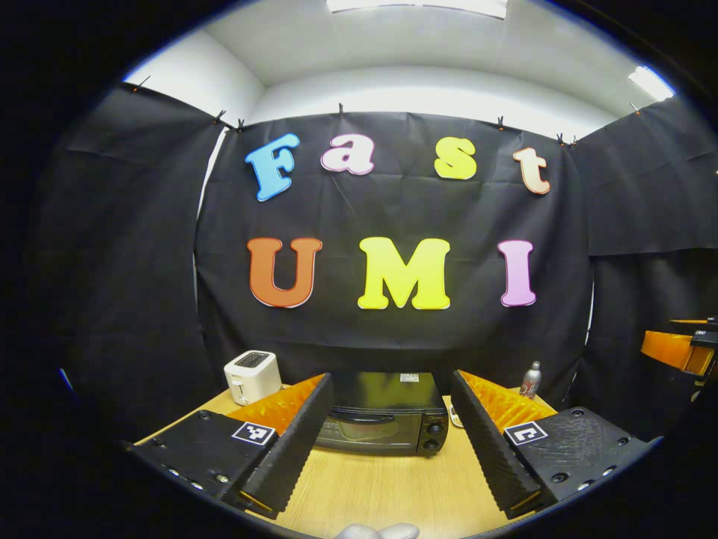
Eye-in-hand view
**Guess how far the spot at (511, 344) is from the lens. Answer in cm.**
73.3 cm

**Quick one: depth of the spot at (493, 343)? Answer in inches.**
29.4 in

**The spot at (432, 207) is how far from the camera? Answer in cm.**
80.6 cm

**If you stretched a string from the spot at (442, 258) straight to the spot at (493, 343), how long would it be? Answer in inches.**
16.4 in

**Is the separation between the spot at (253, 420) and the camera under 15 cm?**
Yes

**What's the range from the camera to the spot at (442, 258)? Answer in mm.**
796 mm

